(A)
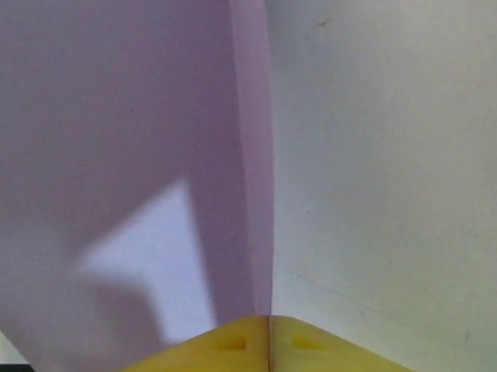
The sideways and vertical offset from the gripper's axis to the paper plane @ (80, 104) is 4 centimeters left and 4 centimeters up.
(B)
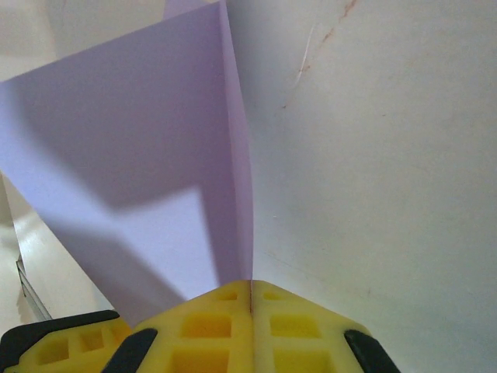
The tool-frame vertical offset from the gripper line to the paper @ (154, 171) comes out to 3 centimeters up.
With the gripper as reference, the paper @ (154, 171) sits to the left.
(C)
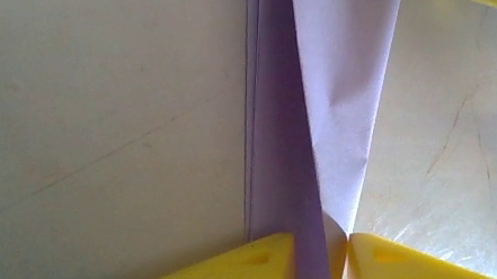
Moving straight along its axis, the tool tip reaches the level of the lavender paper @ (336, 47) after 3 centimeters.
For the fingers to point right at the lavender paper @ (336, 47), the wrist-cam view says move up.
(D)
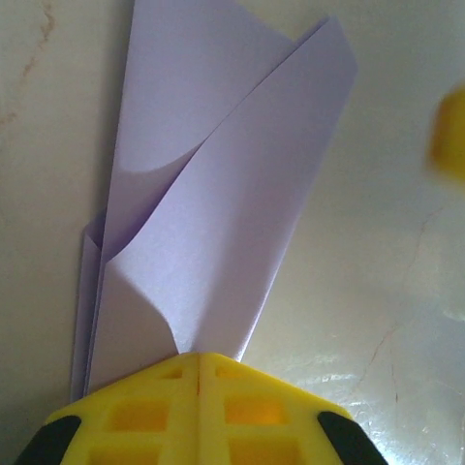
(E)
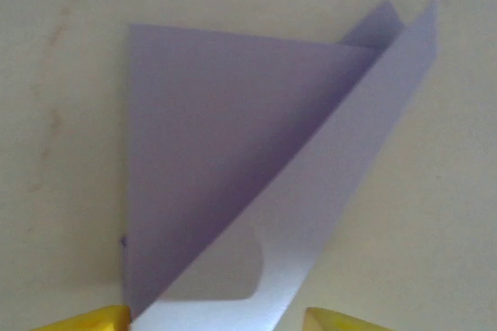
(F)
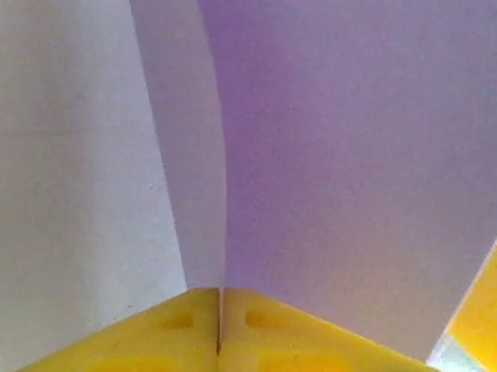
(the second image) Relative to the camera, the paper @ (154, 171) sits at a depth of 10 centimeters.
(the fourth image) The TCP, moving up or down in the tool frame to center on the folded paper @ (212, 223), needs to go 3 centimeters up.
